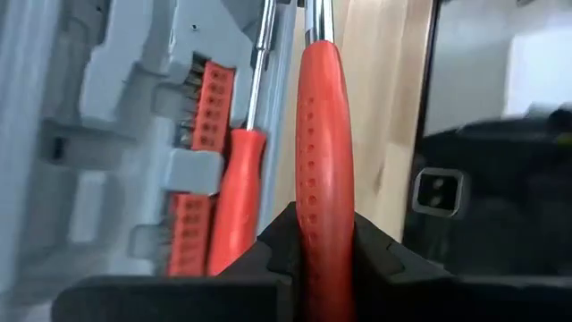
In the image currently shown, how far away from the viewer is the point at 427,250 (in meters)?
0.31

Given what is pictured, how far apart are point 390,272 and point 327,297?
21 millimetres

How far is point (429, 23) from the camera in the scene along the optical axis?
0.34 meters

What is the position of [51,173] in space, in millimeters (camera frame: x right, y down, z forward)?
(-95, 4, 115)

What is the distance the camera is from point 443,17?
0.37 metres

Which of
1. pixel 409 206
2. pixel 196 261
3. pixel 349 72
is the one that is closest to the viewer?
pixel 196 261

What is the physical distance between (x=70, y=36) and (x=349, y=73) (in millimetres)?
203

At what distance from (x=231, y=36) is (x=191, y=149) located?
66mm

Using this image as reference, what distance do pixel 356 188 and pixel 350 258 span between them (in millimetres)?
201

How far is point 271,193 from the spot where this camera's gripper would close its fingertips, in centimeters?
7.1

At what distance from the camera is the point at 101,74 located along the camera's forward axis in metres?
0.12

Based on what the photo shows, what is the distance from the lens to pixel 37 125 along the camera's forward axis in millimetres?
111

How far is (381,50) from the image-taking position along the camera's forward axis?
284 mm

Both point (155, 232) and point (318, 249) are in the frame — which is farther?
point (155, 232)

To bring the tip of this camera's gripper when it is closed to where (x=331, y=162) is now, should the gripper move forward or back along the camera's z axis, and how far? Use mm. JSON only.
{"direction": "back", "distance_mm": 30}

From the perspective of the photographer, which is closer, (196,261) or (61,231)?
(61,231)

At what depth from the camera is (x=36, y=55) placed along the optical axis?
0.357 feet

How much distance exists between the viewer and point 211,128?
0.513ft

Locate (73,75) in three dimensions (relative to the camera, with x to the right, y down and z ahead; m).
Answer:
(-0.087, -0.036, 0.116)

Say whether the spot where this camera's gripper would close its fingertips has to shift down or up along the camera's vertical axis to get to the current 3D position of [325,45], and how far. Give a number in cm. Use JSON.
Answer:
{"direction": "up", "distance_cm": 5.6}

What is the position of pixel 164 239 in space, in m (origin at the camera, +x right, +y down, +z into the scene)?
(-0.063, 0.038, 0.146)

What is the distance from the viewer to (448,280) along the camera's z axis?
35 mm

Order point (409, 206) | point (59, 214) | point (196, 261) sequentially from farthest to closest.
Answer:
1. point (409, 206)
2. point (196, 261)
3. point (59, 214)

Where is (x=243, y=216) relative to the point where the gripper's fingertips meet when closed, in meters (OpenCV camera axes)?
(-0.035, 0.010, 0.052)

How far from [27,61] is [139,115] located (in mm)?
43

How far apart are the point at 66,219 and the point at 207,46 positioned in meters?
0.10

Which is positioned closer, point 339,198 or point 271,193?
point 339,198
